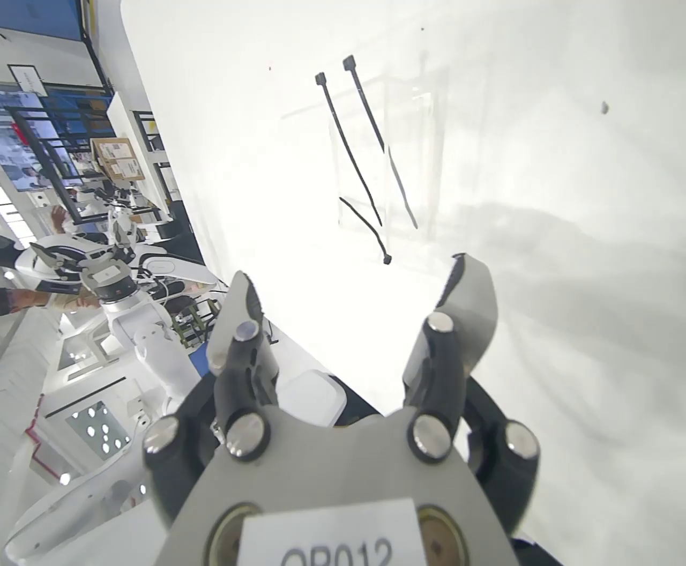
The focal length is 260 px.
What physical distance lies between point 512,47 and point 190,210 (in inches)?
28.23

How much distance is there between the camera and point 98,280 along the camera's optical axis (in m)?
0.459

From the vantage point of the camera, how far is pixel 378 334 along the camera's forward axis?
235mm

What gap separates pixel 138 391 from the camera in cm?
475.4

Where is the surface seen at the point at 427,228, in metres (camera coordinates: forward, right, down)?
(0.159, 0.054, -0.028)

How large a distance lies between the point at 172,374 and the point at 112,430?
6.239 meters

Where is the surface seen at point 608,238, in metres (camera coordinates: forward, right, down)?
(0.099, 0.108, -0.013)

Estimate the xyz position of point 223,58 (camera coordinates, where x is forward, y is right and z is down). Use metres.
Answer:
(0.265, -0.136, -0.237)

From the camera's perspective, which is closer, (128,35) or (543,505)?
(543,505)

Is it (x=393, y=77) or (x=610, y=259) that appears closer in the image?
(x=610, y=259)

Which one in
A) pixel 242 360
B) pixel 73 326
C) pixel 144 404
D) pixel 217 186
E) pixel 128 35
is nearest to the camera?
pixel 242 360

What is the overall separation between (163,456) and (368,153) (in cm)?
18.5

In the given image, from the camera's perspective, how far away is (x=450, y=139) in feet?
0.431

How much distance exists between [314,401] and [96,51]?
6.137m

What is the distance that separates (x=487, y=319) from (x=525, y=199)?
7.4cm

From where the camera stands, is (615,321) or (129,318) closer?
(615,321)

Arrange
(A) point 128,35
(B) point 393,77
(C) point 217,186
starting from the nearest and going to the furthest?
(B) point 393,77
(C) point 217,186
(A) point 128,35

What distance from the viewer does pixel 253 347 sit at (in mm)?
78

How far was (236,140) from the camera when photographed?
316 mm

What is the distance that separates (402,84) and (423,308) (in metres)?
0.147

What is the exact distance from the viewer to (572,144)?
98mm

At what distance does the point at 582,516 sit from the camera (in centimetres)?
14.3

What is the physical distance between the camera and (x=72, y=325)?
14.249 ft
